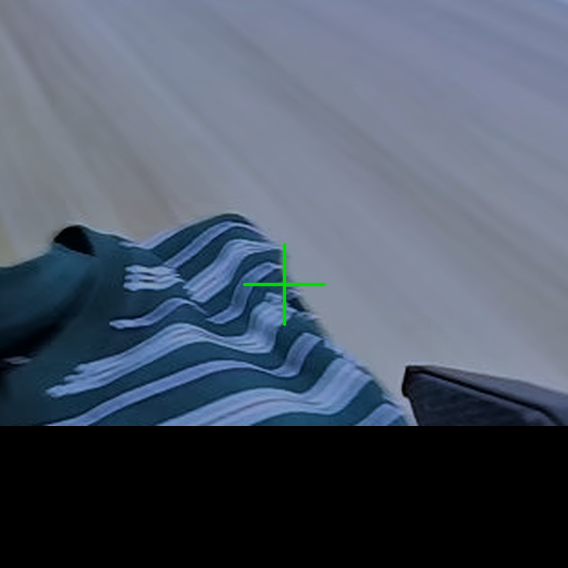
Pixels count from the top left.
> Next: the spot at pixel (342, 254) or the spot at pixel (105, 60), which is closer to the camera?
The spot at pixel (342, 254).
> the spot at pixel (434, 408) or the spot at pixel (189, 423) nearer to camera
The spot at pixel (434, 408).
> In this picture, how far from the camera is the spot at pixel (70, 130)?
About 30.1 cm.
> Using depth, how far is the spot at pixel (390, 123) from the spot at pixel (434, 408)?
About 29.9 cm.
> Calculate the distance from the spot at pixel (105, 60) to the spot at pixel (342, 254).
About 22.4 cm.
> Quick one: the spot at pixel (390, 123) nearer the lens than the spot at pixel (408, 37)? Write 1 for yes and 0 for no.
1
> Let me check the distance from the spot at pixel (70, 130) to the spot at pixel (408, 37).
About 31.2 cm.
